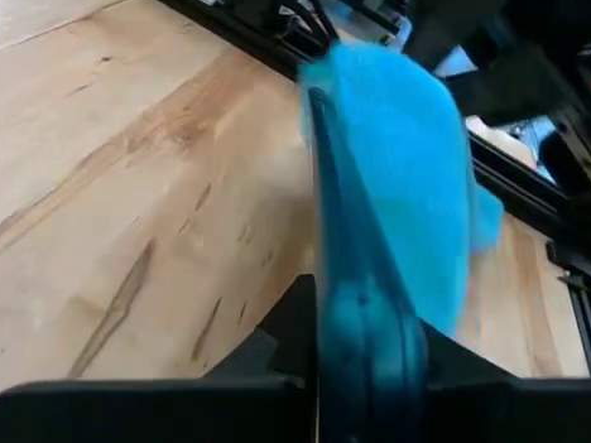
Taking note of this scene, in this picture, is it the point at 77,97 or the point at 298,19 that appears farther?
the point at 298,19

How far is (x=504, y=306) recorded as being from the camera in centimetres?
29.9

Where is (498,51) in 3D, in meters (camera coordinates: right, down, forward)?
(0.086, -0.072, 0.172)

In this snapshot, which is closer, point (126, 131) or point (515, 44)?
point (515, 44)

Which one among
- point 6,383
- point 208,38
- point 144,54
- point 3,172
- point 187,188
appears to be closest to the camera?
point 6,383

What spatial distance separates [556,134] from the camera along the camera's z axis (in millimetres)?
205

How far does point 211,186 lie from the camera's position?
0.251m

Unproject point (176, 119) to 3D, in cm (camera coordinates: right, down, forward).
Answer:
(-8.0, -6.9, 27.6)

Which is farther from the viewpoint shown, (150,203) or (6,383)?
(150,203)

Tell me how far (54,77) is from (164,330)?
0.179 metres

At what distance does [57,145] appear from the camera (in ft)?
0.728

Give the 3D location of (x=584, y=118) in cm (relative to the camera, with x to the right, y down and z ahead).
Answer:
(12.3, -4.4, 17.3)

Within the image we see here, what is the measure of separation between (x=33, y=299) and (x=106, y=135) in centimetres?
11.1

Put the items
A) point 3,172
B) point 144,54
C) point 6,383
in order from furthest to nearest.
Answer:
point 144,54, point 3,172, point 6,383

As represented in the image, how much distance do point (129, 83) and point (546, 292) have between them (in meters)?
0.360

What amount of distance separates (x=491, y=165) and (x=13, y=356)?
41.6 centimetres

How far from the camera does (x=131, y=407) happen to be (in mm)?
35

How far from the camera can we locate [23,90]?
0.775ft

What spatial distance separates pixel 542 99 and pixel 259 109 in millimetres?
205

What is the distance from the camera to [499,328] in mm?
281

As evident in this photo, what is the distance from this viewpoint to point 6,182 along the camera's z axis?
19.6 cm

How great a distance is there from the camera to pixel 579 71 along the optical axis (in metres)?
0.168
